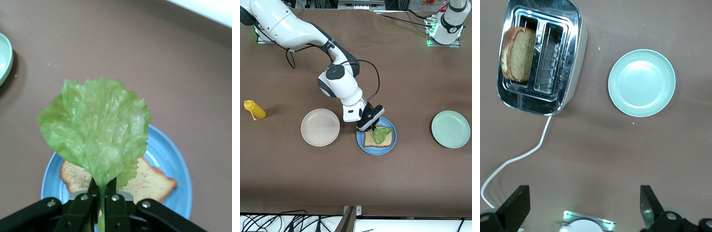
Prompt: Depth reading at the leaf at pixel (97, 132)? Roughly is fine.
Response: 138 mm.

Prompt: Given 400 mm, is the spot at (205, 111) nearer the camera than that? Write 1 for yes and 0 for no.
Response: 1

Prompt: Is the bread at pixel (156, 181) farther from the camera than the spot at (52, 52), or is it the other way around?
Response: The spot at (52, 52).

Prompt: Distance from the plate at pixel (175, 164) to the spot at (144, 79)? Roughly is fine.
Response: 165 mm.

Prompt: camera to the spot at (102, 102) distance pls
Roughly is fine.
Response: 143 mm.

